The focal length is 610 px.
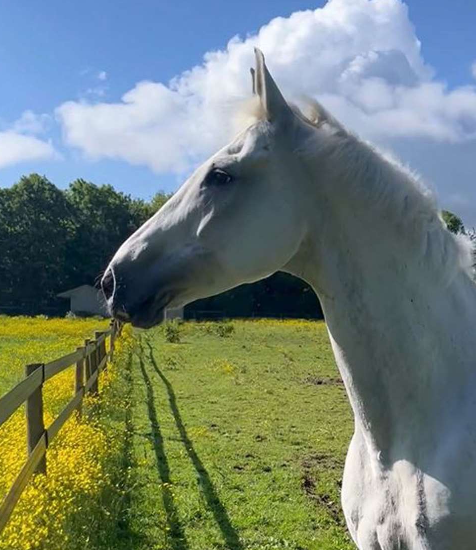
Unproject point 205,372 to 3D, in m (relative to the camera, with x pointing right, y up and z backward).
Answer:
(-0.75, -2.25, -13.98)

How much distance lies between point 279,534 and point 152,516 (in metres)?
1.05

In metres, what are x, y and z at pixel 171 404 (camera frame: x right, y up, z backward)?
(-1.08, -2.09, -9.82)

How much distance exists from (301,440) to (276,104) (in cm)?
643

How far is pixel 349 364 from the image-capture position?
196 centimetres

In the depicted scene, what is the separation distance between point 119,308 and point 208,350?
17587 mm

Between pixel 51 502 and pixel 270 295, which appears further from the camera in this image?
pixel 270 295

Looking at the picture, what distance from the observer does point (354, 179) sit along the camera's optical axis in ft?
6.37

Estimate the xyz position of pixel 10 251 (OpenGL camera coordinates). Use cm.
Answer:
(-1990, 205, -5321)

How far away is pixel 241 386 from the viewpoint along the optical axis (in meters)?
12.0

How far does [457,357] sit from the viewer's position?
74.7 inches

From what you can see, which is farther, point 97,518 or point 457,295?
point 97,518

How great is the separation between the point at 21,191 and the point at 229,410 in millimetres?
53548

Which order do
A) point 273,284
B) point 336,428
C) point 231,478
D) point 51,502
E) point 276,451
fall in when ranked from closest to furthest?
point 51,502 → point 231,478 → point 276,451 → point 336,428 → point 273,284

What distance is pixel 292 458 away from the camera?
7.00 m

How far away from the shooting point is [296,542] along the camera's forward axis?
4.61 metres

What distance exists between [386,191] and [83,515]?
10.2ft

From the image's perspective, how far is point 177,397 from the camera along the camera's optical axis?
1073cm

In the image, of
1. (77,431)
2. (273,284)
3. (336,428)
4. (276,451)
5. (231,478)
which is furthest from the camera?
(273,284)

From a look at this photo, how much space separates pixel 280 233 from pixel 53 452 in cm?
313

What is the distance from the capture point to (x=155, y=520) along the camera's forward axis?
490cm

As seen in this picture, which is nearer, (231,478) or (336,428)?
(231,478)

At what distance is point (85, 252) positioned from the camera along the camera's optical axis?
54141 millimetres
